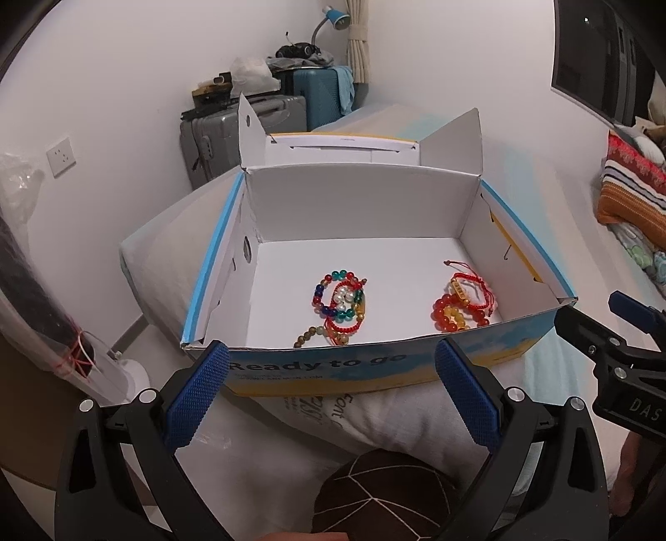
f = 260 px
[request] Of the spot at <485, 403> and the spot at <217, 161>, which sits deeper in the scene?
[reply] spot at <217, 161>
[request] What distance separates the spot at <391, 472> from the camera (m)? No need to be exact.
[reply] 0.23
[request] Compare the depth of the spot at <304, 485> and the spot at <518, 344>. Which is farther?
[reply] spot at <304, 485>
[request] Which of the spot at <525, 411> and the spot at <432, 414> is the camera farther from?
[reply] spot at <432, 414>
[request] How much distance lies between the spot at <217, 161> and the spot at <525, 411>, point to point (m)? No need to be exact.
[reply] 0.85
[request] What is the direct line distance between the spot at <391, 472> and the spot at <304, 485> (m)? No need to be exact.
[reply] 0.51
